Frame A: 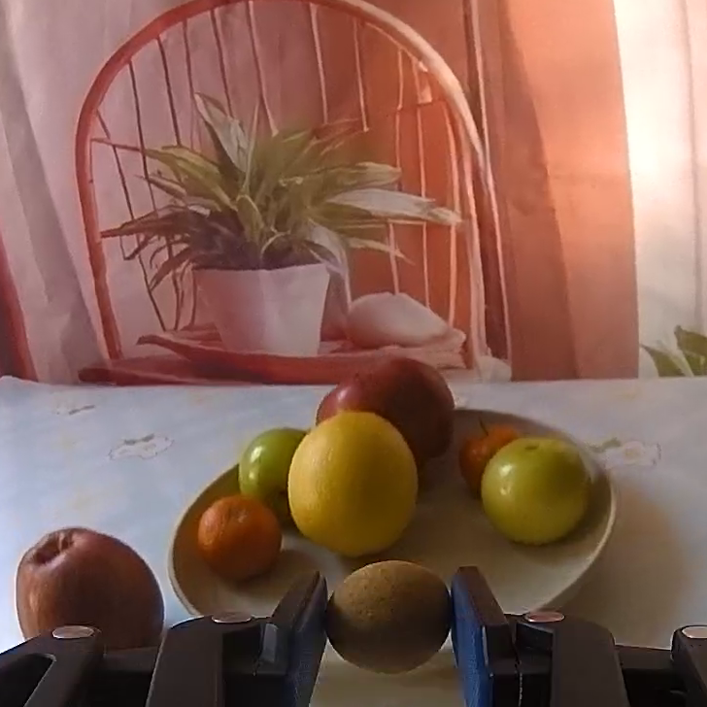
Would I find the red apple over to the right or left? left
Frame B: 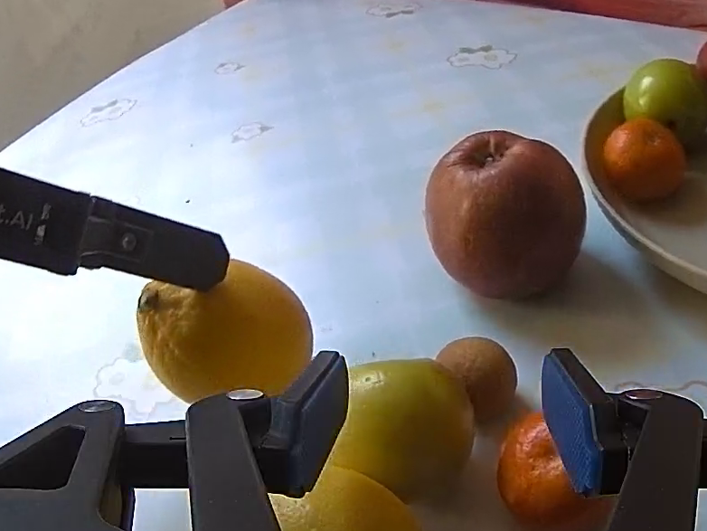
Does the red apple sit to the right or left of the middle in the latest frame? right
